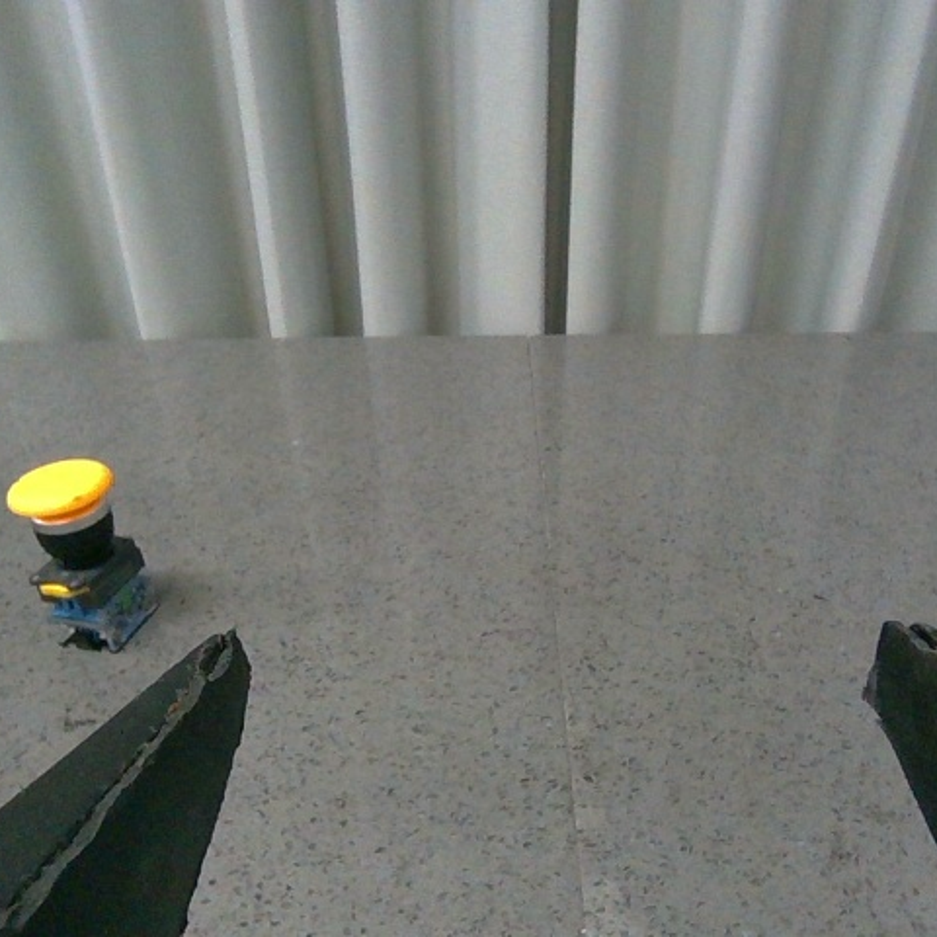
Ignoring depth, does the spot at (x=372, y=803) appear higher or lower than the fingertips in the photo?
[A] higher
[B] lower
[B]
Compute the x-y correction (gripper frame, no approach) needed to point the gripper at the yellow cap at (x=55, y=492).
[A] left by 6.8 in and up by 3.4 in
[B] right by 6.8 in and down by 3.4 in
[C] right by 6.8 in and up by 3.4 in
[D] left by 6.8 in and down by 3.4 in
[D]
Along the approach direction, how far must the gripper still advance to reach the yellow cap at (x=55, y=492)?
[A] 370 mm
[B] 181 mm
[B]
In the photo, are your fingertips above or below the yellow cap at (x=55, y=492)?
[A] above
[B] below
[B]
